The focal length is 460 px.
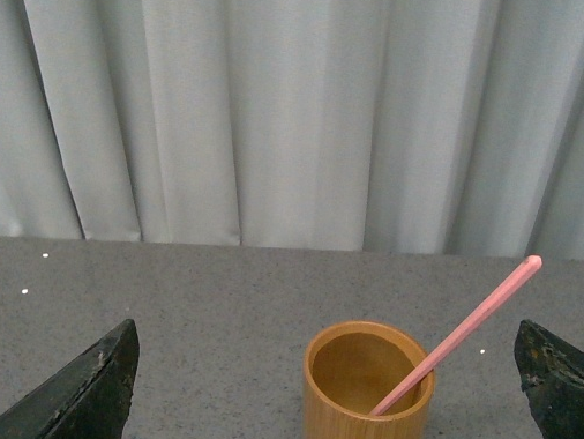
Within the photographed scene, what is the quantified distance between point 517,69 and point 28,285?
64.4cm

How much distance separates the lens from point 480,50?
1.695 feet

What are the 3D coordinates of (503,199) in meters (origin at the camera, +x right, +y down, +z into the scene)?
(0.281, -0.027, 0.616)

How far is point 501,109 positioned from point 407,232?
19.6 centimetres

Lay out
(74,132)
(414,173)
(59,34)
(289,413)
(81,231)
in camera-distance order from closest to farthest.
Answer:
(289,413) < (59,34) < (74,132) < (414,173) < (81,231)

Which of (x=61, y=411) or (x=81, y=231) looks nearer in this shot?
(x=61, y=411)

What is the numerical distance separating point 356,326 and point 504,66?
1.348ft

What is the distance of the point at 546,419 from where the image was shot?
0.295ft

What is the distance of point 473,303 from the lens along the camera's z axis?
0.54m

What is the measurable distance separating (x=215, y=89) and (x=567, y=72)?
39.4 cm

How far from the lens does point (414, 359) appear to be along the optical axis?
300 millimetres

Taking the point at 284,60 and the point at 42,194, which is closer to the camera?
the point at 284,60

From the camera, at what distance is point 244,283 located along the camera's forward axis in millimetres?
561

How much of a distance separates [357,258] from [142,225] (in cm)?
30.3

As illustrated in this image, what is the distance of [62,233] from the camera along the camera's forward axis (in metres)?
0.64

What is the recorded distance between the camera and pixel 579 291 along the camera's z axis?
56.3 cm

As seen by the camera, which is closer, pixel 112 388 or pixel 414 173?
pixel 112 388

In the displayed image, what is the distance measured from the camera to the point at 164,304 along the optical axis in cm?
52.5

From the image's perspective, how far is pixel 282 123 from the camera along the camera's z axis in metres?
0.56

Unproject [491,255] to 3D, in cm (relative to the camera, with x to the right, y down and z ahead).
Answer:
(28.3, 5.2, 65.7)

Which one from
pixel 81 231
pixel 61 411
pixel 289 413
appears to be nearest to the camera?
pixel 61 411

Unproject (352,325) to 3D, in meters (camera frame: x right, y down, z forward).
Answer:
(0.041, 0.072, 0.313)

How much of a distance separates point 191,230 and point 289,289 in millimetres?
169
